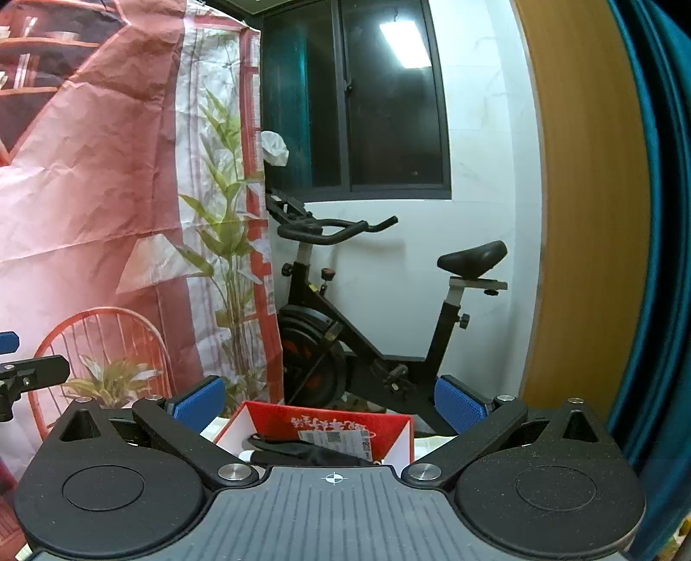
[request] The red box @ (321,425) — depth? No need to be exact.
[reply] 547 mm
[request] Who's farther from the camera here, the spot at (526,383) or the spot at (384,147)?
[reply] The spot at (384,147)
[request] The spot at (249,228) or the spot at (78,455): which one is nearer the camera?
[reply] The spot at (78,455)
